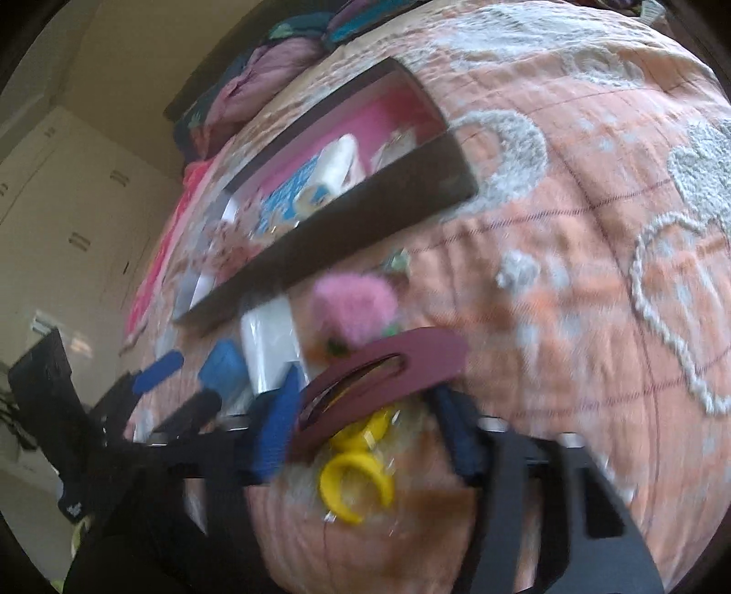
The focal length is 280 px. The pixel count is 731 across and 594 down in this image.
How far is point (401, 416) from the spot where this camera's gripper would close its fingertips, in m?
0.026

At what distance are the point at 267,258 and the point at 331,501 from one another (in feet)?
0.460

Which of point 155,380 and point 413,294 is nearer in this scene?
point 413,294

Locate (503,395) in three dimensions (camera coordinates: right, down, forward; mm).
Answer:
(52, 36, 91)

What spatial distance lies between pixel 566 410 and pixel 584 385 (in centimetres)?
1.1

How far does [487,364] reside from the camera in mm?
100

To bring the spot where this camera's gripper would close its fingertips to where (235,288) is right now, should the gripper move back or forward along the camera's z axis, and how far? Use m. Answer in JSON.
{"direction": "forward", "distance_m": 0.058}

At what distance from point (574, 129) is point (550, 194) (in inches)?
2.14

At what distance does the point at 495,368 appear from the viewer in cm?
9.7

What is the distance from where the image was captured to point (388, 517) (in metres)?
0.096

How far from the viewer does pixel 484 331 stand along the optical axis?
0.105m

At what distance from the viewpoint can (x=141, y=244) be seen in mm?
1891

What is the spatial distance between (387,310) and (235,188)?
1.147 feet

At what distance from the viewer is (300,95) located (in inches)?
19.81

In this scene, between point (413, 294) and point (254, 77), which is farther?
point (254, 77)

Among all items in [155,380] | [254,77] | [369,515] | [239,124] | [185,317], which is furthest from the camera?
[239,124]

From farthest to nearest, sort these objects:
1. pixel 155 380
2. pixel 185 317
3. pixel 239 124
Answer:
pixel 239 124 > pixel 185 317 > pixel 155 380

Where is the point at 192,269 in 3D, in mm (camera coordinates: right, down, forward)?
(-204, -35, 289)

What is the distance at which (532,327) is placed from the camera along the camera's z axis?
3.64 inches

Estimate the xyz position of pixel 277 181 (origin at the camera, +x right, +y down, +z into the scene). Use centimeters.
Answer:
(-10.7, -14.6, 31.4)

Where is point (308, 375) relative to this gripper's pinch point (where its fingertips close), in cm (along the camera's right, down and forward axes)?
(-3.2, 0.6, 2.1)

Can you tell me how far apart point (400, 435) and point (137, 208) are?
2915 millimetres

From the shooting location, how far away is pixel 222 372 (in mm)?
173

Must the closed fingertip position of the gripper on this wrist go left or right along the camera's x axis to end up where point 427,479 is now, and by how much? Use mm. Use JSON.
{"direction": "right", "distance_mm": 25}

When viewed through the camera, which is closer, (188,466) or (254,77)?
(188,466)

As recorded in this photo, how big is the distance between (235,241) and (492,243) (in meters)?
0.218

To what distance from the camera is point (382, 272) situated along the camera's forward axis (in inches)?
5.80
